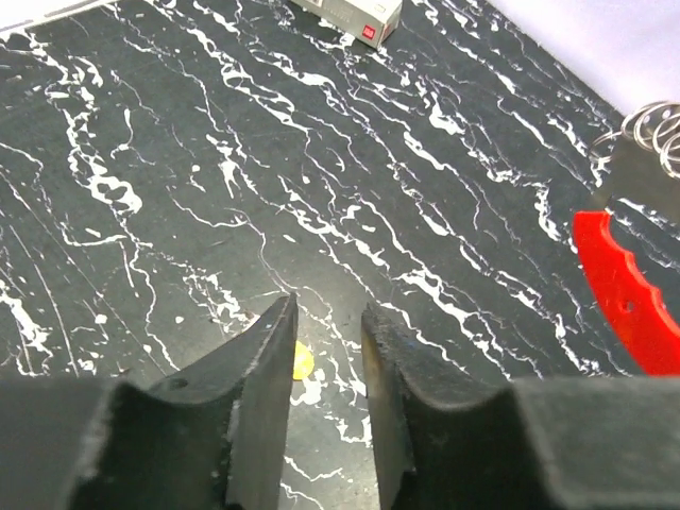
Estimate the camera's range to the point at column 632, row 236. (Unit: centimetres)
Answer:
Estimated at 43.2 cm.
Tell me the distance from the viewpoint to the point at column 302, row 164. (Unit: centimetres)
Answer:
About 36.4 cm.
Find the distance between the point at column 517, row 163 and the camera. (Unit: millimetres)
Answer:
The depth is 434 mm.
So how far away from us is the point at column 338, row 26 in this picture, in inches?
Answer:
About 17.8 in from the camera.
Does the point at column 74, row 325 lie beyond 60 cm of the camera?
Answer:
No
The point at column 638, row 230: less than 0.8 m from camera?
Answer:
Yes
